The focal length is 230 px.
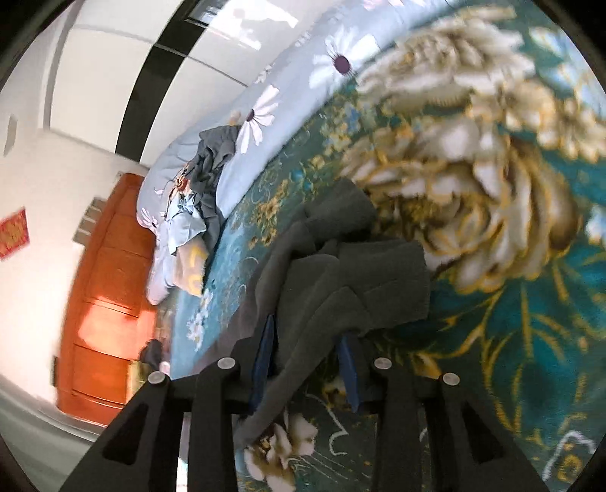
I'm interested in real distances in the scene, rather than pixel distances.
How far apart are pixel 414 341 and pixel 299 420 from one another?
142mm

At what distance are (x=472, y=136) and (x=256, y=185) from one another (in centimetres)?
42.6

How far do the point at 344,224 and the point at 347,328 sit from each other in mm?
82

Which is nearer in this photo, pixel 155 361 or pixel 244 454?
pixel 244 454

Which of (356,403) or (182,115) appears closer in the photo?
(356,403)

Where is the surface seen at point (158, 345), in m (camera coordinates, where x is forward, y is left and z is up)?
(0.727, 0.553, -0.326)

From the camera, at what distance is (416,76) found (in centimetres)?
20.1

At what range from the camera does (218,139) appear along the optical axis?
1.696 feet

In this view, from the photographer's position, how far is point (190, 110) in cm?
131.6

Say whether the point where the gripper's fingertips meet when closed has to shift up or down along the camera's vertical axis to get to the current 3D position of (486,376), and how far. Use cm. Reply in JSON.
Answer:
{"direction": "down", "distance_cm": 3.2}

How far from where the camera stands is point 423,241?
15.9cm

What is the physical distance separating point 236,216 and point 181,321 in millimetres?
432

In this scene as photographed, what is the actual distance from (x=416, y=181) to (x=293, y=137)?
31.8cm

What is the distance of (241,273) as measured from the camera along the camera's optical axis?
404 millimetres

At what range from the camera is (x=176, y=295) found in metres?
0.870

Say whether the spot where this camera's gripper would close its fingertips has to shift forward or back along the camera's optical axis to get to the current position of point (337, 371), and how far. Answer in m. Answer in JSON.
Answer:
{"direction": "forward", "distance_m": 0.053}

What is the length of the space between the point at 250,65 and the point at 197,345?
5.314 feet

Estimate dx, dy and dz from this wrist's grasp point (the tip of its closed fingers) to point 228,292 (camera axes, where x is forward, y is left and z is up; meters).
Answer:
(0.300, 0.142, -0.024)

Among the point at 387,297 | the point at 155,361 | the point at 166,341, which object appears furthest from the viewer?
the point at 166,341

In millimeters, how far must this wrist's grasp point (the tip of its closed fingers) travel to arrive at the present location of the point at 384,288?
50

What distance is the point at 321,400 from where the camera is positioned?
18.3 centimetres

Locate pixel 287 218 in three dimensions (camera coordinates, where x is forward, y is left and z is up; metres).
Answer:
(0.333, 0.021, 0.060)

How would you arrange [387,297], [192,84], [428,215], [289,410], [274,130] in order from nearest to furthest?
[387,297] < [428,215] < [289,410] < [274,130] < [192,84]

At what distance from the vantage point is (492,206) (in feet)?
0.388

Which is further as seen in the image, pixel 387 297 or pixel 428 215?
pixel 428 215

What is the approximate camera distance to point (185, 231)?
531 mm

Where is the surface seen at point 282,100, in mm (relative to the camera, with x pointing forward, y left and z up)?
(404, 41, 337)
